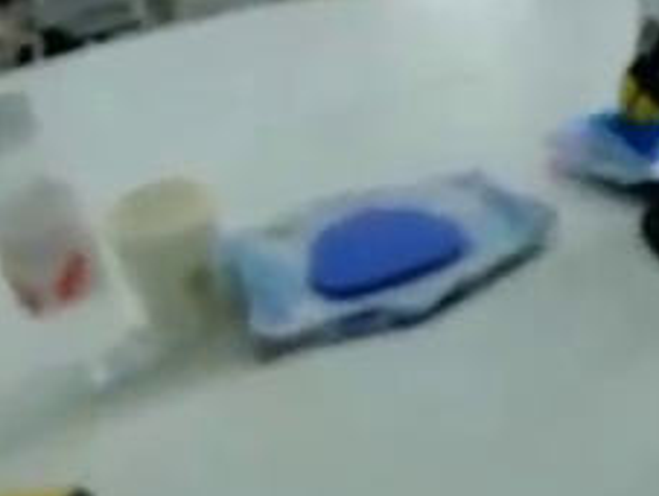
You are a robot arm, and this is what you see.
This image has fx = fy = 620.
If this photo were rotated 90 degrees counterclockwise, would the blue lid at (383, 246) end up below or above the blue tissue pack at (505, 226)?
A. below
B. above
A.
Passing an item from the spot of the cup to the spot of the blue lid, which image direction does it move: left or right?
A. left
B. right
B.
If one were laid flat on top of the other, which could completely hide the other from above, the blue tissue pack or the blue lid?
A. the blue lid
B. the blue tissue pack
B.
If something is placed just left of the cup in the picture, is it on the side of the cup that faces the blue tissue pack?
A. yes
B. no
B.
